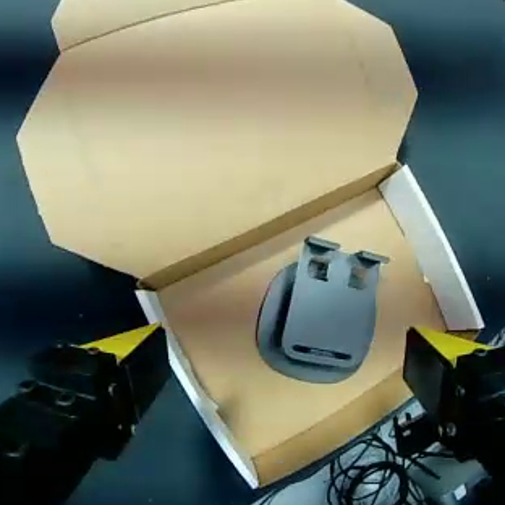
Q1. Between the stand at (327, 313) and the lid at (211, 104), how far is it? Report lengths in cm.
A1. Approximately 14.5 centimeters.

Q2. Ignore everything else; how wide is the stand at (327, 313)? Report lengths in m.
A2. Approximately 0.076 meters.

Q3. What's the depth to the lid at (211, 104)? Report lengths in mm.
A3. Approximately 182 millimeters.

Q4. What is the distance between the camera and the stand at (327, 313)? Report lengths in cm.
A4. Approximately 21.0 centimeters.

